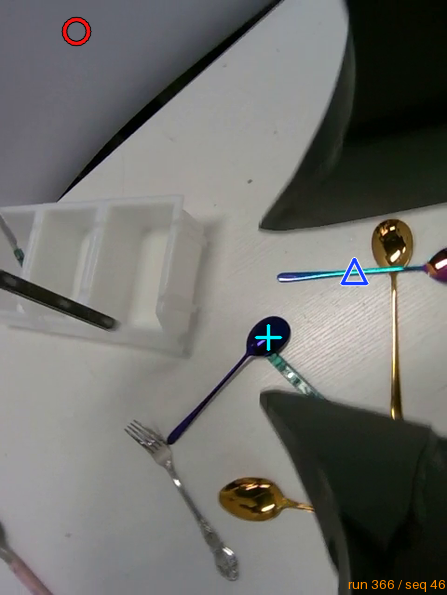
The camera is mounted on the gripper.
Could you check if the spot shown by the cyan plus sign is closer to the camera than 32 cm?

No.

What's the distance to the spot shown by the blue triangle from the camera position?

Approximately 39.7 cm.

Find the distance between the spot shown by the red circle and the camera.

I'd estimate 46.0 cm.

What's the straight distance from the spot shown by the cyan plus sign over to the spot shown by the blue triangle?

Straight line: 11.8 cm.

